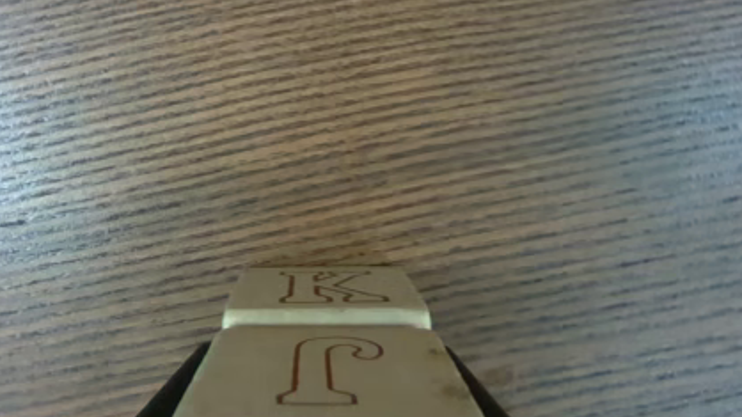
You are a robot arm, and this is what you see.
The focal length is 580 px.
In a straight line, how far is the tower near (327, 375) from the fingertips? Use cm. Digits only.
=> 2.4
